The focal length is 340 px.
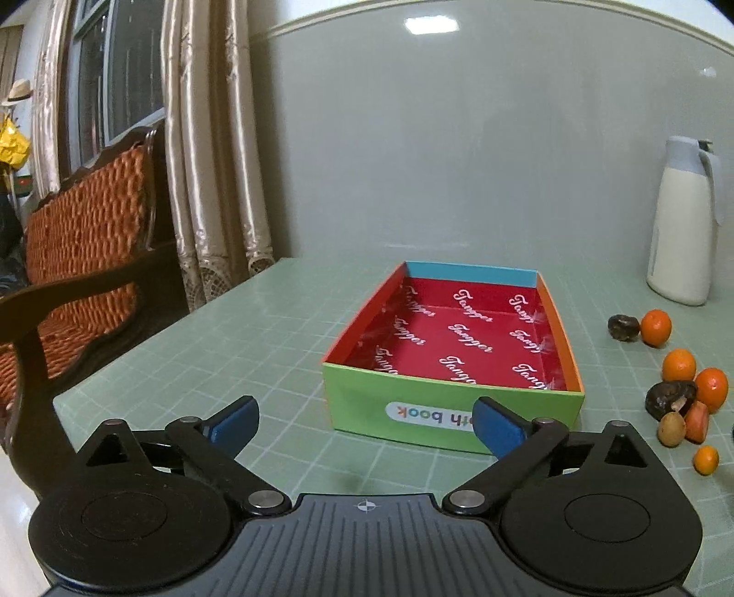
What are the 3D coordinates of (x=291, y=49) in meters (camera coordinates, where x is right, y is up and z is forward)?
(-0.157, 0.569, 0.552)

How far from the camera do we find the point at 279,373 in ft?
1.008

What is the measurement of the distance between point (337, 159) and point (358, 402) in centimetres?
55.3

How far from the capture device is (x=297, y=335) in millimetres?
375

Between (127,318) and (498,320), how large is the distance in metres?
0.767

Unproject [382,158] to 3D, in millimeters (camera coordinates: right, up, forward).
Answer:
(32, 299, 594)

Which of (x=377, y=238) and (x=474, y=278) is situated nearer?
(x=474, y=278)

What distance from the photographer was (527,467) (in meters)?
0.070

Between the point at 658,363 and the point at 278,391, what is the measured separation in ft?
1.251

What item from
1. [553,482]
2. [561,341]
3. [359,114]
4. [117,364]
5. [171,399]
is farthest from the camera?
[359,114]

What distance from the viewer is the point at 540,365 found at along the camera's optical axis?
0.285m

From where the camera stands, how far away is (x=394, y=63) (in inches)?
19.93

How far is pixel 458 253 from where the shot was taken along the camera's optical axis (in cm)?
61.4

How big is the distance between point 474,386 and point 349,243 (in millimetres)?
552

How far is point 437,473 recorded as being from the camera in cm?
19.2

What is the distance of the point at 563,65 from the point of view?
15.57 inches

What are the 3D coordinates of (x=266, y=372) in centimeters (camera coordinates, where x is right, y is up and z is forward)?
(-9.1, -5.0, 30.8)

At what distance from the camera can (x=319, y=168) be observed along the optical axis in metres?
0.647

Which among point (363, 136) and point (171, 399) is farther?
point (363, 136)

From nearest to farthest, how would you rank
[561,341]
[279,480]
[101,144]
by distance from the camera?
[279,480], [561,341], [101,144]

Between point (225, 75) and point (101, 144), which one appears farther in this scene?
point (101, 144)

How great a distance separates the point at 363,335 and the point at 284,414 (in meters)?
0.092

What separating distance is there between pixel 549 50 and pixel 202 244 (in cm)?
75.5
